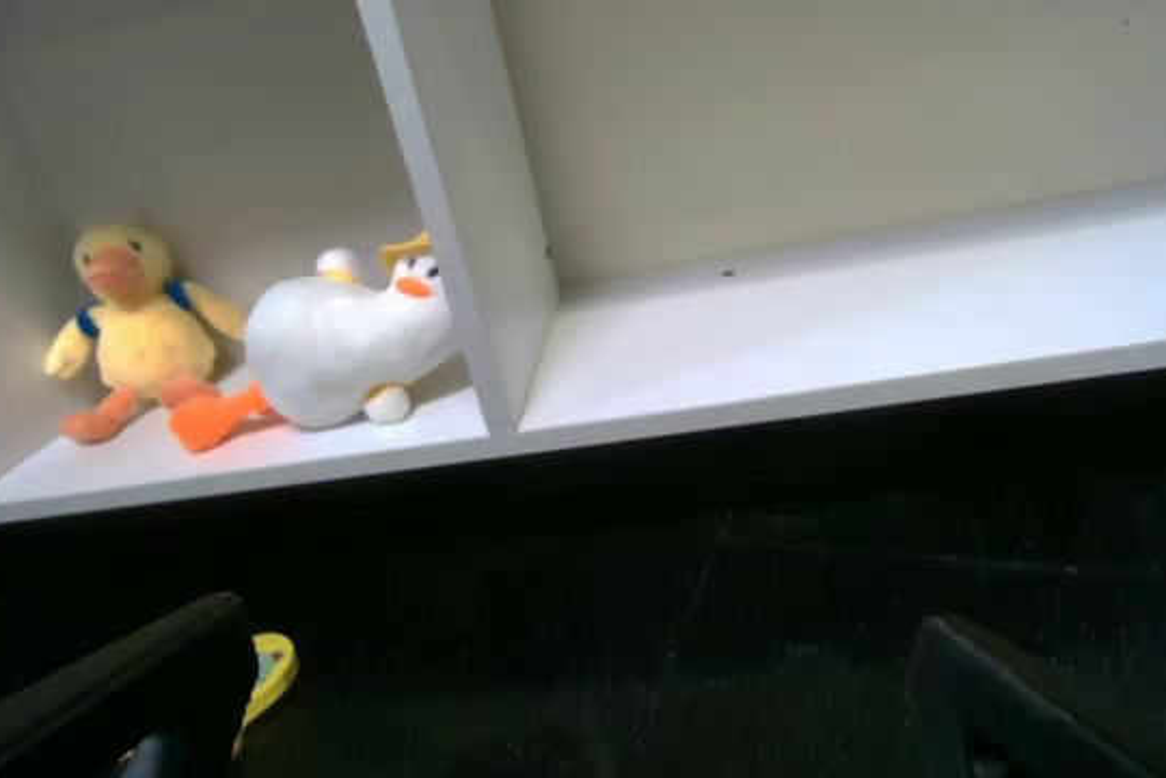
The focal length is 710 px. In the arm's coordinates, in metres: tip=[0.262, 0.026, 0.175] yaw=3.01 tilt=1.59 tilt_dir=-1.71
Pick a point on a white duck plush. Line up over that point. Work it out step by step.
White duck plush: at (346, 342)
Going straight down, the gripper lands: below the picture
Offset right in the picture ≈ -0.129 m
Offset up in the picture ≈ 0.232 m
Picture right, in the arm's axes = (cos(yaw), sin(yaw)) = (cos(3.01), sin(3.01)) = (-0.991, 0.131)
Picture up, in the arm's axes = (-sin(yaw), cos(yaw)) = (-0.131, -0.991)
Move = offset right · picture right + offset up · picture up = -0.129 · (-0.991, 0.131) + 0.232 · (-0.131, -0.991) = (0.097, -0.247) m
Goal = tip + move = (0.262, 0.026) + (0.097, -0.247) = (0.359, -0.221) m
Length of the move = √(0.097² + (-0.247)²) = 0.265 m
Lined up before the move (within 0.02 m)? 0.265 ≥ 0.02, so no
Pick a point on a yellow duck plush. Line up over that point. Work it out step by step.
Yellow duck plush: at (141, 331)
Going straight down, the gripper lands: below the picture
Offset right in the picture ≈ -0.288 m
Offset up in the picture ≈ 0.315 m
Picture right, in the arm's axes = (cos(yaw), sin(yaw)) = (cos(3.01), sin(3.01)) = (-0.991, 0.131)
Picture up, in the arm's axes = (-sin(yaw), cos(yaw)) = (-0.131, -0.991)
Move = offset right · picture right + offset up · picture up = -0.288 · (-0.991, 0.131) + 0.315 · (-0.131, -0.991) = (0.244, -0.350) m
Goal = tip + move = (0.262, 0.026) + (0.244, -0.350) = (0.506, -0.324) m
Length of the move = √(0.244² + (-0.350)²) = 0.427 m
Lined up before the move (within 0.02 m)? 0.427 ≥ 0.02, so no
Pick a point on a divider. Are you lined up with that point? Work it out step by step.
Divider: at (432, 35)
Going straight down, the gripper lands: below the picture
Offset right in the picture ≈ -0.049 m
Offset up in the picture ≈ 0.242 m
Picture right, in the arm's axes = (cos(yaw), sin(yaw)) = (cos(3.01), sin(3.01)) = (-0.991, 0.131)
Picture up, in the arm's axes = (-sin(yaw), cos(yaw)) = (-0.131, -0.991)
Move = offset right · picture right + offset up · picture up = -0.049 · (-0.991, 0.131) + 0.242 · (-0.131, -0.991) = (0.017, -0.246) m
Goal = tip + move = (0.262, 0.026) + (0.017, -0.246) = (0.279, -0.220) m
Length of the move = √(0.017² + (-0.246)²) = 0.247 m
Lined up (within 0.02 m)? 0.247 ≥ 0.02, so no
